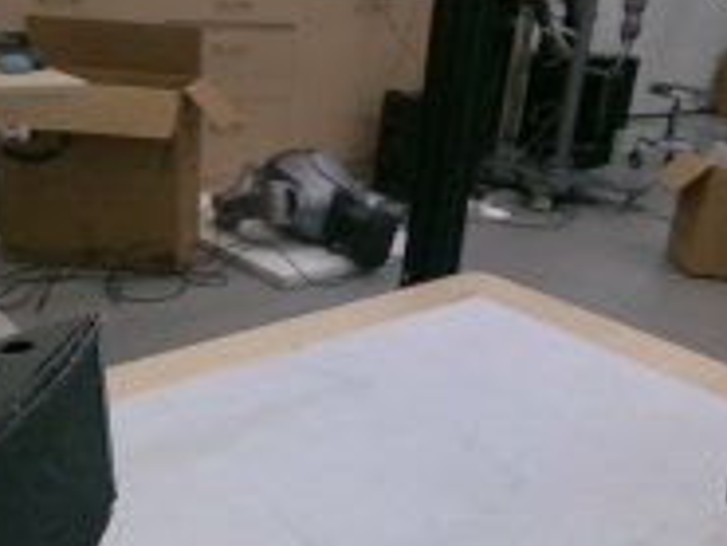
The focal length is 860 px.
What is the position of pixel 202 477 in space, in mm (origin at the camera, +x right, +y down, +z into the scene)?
(-83, 105, 432)

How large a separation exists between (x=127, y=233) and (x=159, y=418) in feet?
6.576

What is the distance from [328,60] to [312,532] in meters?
3.038

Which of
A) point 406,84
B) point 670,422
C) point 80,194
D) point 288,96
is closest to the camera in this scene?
point 670,422

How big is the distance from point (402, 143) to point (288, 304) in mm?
1201

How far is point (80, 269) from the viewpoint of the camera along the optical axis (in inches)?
95.07

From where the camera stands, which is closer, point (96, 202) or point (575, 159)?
point (96, 202)

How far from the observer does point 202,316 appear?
221.4cm

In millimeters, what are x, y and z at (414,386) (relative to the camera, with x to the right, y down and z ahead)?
(32, 74, 551)

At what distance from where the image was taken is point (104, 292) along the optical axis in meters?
2.286

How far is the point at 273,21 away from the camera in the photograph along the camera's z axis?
3070mm

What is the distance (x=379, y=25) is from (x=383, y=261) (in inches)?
48.02

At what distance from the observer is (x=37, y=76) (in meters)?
1.596

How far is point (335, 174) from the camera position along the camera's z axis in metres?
2.702

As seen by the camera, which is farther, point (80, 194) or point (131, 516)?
point (80, 194)

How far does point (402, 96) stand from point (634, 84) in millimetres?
1577

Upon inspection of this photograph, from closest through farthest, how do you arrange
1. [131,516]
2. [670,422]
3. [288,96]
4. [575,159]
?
1. [131,516]
2. [670,422]
3. [288,96]
4. [575,159]

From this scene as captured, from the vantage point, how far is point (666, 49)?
4412 mm

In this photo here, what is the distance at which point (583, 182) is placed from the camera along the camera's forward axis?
3.760 metres

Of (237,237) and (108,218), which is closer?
(108,218)

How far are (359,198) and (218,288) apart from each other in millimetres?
538

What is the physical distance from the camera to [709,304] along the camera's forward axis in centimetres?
263.2

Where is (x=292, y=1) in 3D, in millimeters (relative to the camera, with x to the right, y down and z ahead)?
(-258, -970, 3119)
